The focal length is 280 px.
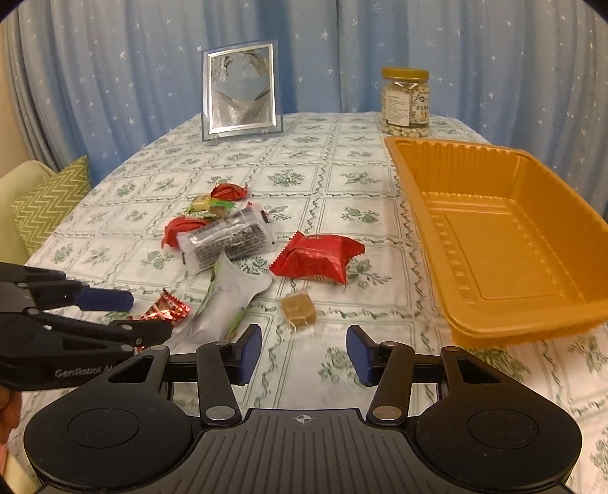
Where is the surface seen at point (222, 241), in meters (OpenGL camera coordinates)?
(-0.071, 0.019, -0.245)

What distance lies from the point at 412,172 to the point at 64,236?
524mm

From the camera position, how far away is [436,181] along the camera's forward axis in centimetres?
30.9

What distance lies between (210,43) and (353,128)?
531 mm

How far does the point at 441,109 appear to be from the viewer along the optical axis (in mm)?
637

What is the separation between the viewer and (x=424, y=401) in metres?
0.14

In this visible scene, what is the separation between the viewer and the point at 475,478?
33 millimetres

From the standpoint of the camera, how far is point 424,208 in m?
0.18

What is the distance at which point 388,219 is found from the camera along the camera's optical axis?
28.5 centimetres

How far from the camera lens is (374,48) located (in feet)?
2.01

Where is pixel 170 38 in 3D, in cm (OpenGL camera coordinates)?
(-41.2, 69.5, -60.2)

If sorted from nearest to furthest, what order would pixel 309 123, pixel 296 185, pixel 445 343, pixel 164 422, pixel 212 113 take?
pixel 164 422 → pixel 445 343 → pixel 296 185 → pixel 212 113 → pixel 309 123

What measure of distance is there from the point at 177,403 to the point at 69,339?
78mm

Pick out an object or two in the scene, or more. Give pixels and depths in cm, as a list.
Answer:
- caramel cube (298, 309): 19.3 cm

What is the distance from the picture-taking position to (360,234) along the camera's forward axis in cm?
26.8

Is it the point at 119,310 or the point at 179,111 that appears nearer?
the point at 119,310

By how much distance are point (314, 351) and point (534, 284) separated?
0.21 metres

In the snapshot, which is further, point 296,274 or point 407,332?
point 296,274
